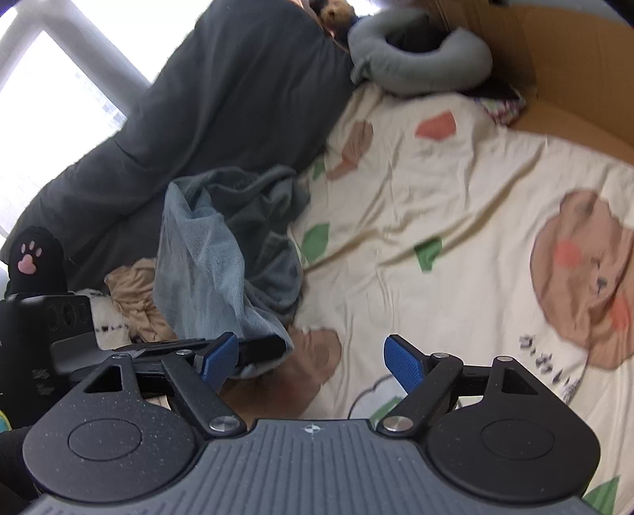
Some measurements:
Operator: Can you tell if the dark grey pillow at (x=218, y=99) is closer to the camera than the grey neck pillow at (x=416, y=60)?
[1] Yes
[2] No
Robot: 2
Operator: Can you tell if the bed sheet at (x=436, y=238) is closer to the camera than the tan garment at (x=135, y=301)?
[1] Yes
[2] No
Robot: 1
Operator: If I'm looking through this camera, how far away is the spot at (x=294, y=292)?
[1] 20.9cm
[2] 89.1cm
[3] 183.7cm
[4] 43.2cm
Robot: 4
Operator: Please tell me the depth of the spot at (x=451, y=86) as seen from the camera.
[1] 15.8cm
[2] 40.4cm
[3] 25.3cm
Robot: 2
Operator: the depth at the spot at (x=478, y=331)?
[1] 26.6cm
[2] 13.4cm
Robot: 1
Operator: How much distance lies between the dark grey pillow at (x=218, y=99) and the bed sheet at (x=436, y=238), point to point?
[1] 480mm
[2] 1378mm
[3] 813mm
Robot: 1
